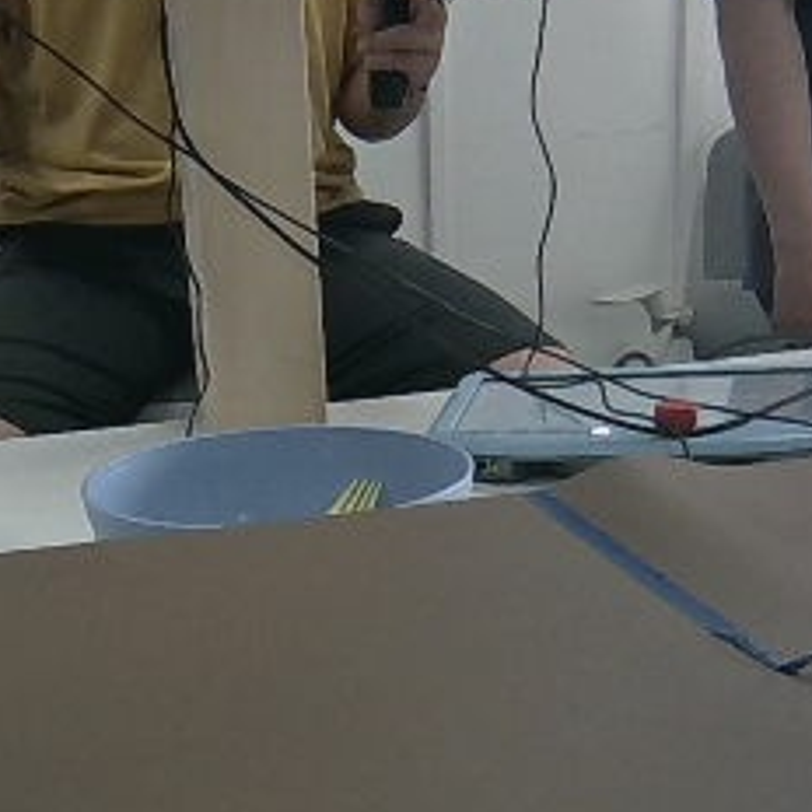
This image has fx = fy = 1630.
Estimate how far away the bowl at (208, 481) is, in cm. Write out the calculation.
Real span ≈ 19.9 cm
Opposite edges: (82, 496), (465, 453)
Apparent span = √((465 - 82)² + (496 - 453)²) = 385 px
Depth = focal length · real span / apparent span = 1630 · 19.9 / 385 = 84.3 cm
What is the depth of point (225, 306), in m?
1.275
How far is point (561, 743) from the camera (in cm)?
47.9
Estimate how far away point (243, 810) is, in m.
0.453
